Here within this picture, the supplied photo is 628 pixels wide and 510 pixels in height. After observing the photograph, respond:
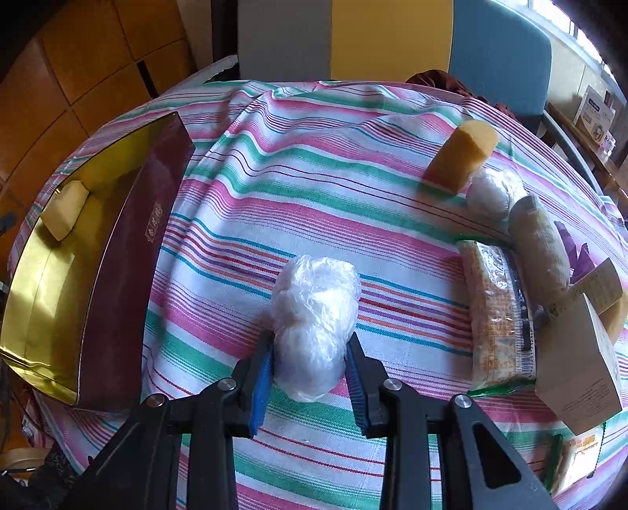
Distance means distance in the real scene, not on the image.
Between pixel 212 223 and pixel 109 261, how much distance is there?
0.268 ft

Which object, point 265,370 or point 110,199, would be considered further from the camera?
point 110,199

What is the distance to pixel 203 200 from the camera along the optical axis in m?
0.170

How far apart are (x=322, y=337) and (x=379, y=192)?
0.425 ft

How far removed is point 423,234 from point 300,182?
0.102 meters

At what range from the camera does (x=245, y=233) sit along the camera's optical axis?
16.2 cm

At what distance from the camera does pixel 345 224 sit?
162 millimetres

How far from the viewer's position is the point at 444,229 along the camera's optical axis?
0.518ft

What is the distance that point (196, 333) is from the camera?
128 millimetres

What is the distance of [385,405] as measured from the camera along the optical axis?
68mm

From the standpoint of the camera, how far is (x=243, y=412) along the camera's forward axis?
0.211 ft

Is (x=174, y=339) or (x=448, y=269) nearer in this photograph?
(x=174, y=339)

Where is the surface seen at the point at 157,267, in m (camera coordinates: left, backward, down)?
(0.116, -0.158, -0.005)

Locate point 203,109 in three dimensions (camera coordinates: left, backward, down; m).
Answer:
(0.169, -0.292, -0.262)

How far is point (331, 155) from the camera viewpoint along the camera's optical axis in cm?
19.5

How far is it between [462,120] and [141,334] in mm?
384

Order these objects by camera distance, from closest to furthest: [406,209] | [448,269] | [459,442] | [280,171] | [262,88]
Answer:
[459,442], [448,269], [406,209], [280,171], [262,88]
